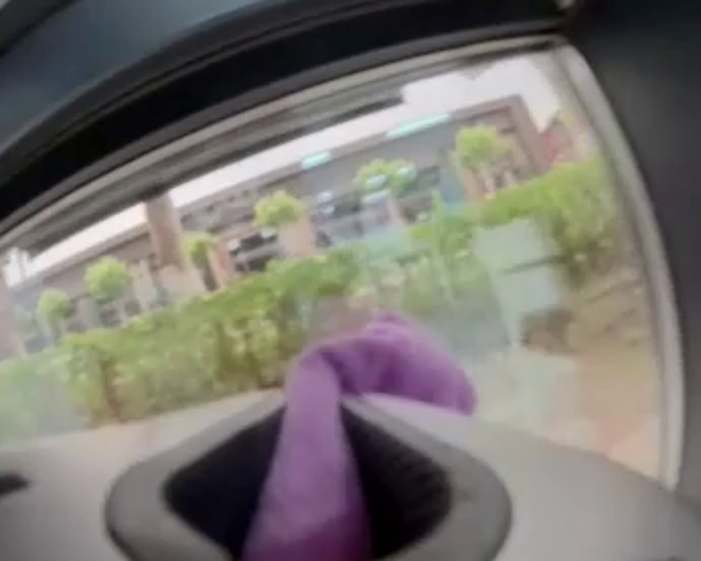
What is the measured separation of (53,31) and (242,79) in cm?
10.2

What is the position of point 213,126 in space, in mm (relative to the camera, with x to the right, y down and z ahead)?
(-75, -86, 146)

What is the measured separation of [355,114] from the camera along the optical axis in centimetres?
17.5

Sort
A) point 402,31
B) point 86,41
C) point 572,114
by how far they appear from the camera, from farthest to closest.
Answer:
point 572,114 > point 402,31 > point 86,41

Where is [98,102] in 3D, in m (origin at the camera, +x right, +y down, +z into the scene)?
(-0.110, -0.078, 0.094)

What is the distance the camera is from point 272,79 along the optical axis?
133 mm

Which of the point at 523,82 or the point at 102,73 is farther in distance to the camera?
the point at 523,82

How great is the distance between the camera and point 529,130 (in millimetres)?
183

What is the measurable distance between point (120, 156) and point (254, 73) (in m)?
0.09

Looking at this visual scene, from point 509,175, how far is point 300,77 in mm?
145

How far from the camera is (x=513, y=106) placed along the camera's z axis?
0.592 ft

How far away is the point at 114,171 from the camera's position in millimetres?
141

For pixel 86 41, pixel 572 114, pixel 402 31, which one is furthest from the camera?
pixel 572 114

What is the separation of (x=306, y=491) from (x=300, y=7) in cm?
17.6

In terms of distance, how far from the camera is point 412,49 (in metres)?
0.15

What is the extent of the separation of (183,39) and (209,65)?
20 mm

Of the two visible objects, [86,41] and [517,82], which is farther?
[517,82]

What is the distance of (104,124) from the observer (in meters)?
0.11

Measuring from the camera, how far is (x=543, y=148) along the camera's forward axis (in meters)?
0.18

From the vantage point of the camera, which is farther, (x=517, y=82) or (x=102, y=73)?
(x=517, y=82)

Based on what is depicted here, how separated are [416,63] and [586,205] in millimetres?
152

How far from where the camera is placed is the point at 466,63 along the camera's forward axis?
17.0 centimetres

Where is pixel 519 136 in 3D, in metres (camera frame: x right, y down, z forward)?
(0.117, -0.094, 0.184)
